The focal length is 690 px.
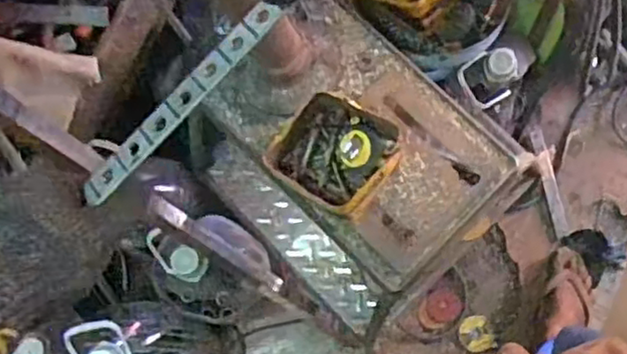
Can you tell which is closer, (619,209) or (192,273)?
(192,273)

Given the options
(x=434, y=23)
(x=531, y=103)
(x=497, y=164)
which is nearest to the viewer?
(x=497, y=164)

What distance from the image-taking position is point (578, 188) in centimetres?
126.9

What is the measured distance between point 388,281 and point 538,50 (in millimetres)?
481

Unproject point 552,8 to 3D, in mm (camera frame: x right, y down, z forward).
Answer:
(350, -248, 975)

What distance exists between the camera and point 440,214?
0.807 m

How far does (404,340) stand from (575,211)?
0.407 meters

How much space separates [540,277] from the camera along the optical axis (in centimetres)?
126.1

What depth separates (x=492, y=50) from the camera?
0.989 meters

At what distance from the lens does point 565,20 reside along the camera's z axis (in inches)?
40.09

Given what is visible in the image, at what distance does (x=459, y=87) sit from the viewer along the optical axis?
1006 millimetres

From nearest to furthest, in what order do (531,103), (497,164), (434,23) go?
(497,164) < (434,23) < (531,103)

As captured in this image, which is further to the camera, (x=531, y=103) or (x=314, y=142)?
(x=531, y=103)

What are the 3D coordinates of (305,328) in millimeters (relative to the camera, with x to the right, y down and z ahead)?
(-11, 281, 1298)

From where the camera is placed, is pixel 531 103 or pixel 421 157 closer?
pixel 421 157

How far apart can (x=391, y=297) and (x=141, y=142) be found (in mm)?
496

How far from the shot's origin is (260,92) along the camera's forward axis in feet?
2.940

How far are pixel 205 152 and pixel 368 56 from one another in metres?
0.343

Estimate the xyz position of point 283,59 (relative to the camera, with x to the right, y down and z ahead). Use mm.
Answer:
(-33, -143, 858)

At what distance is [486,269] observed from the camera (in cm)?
126.7

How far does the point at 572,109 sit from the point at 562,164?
11.6cm

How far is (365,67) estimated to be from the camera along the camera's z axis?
2.900 feet

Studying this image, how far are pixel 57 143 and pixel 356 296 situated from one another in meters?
0.492
